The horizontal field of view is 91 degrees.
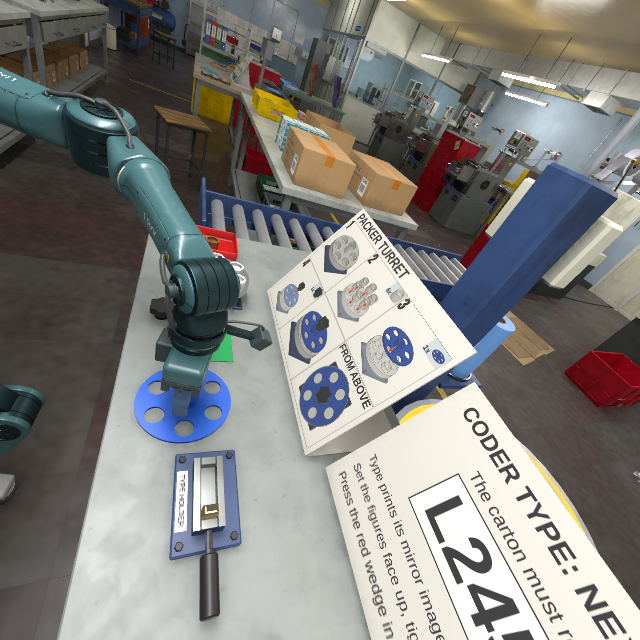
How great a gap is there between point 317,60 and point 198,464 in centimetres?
1218.2

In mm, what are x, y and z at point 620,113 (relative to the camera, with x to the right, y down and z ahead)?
(5584, -3838, 5852)

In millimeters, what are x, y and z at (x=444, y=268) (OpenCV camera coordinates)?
(671, -277, 1696)

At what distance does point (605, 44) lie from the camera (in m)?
4.243

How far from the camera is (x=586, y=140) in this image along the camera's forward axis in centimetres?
632.9

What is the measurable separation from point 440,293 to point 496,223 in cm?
57.8

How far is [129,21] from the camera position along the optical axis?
786.6cm

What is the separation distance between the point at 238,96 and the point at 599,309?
246.04 inches

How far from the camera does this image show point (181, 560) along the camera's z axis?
357mm

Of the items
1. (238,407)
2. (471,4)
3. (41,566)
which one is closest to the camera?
(238,407)

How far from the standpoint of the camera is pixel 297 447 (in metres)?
0.511

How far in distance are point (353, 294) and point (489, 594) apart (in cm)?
44.1

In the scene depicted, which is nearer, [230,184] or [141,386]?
[141,386]

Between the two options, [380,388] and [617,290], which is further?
[617,290]

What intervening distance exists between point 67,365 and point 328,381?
1.364 metres

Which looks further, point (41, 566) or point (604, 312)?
point (604, 312)

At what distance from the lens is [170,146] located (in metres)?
3.633

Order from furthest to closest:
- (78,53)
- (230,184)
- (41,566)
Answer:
(78,53) > (230,184) > (41,566)

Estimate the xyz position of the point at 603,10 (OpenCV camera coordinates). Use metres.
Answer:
(3.163, -3.454, 3.513)

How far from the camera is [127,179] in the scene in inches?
15.91

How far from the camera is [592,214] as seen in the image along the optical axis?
0.694 m

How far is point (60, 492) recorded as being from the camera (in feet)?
3.388

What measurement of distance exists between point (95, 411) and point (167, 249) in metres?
1.228
